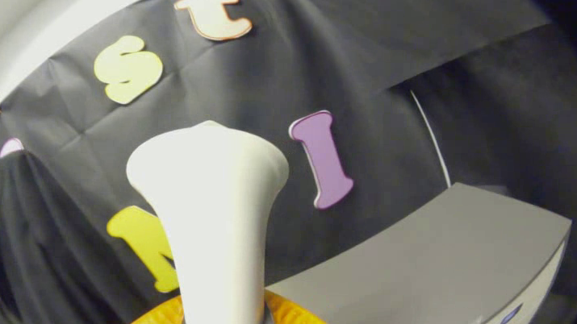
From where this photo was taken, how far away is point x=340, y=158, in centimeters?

Estimated at 72.3cm.

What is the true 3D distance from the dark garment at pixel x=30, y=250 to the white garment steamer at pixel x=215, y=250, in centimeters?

About 30.7cm.

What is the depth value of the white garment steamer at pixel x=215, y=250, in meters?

That's 0.100m.

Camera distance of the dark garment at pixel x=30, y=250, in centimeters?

I'd estimate 18.1cm.

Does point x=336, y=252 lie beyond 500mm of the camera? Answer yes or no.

yes

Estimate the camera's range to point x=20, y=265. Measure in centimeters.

Roughly 16.4cm from the viewpoint.

